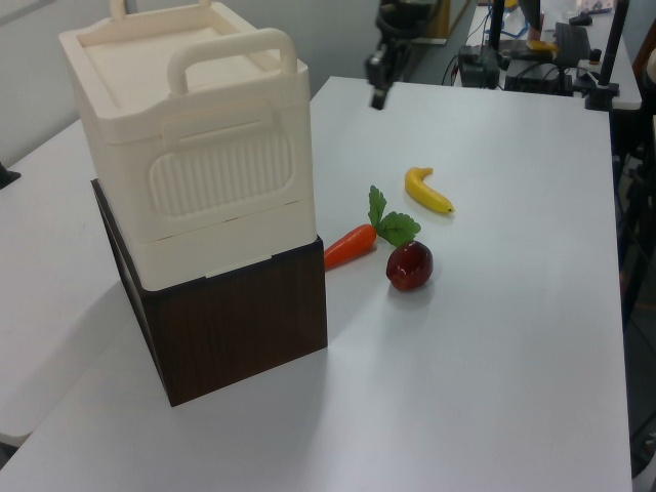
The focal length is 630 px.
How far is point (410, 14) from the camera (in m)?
0.90
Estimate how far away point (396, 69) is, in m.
0.97
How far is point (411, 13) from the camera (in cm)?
89.7
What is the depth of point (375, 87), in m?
1.00
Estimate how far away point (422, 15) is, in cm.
90.5
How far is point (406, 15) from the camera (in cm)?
89.8
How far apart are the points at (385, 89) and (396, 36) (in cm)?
9.9
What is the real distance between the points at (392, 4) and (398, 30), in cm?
3.6
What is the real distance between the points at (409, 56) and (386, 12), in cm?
11.6
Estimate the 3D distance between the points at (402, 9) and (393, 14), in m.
0.02
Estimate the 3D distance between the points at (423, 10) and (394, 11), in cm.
4.3
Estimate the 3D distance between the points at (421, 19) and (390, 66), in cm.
8.4
